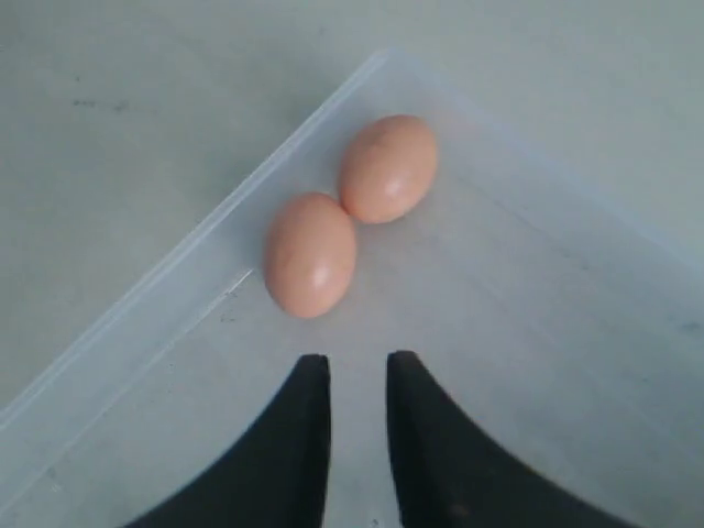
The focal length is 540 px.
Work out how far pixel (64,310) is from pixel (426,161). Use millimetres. Somewhere around 208 millimetres.
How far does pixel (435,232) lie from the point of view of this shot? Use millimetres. Maybe 278 millimetres.
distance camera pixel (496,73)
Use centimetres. Roughly 30.4 centimetres from the viewpoint.
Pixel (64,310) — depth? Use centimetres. Its depth is about 29.5 centimetres.
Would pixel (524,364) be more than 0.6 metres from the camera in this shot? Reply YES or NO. NO
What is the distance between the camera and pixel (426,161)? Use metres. Roughly 0.252 metres from the viewpoint.
